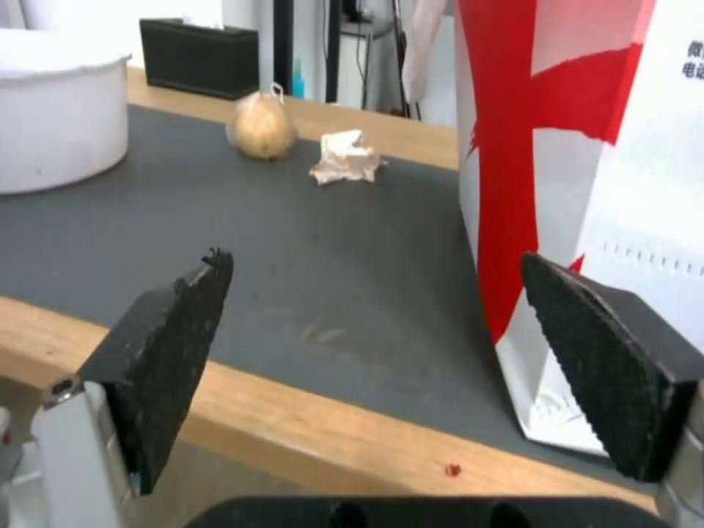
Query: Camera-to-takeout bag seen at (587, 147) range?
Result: 15.8 cm
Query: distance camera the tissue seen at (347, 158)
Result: 47.2 cm
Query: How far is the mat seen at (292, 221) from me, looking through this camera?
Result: 38.3 cm
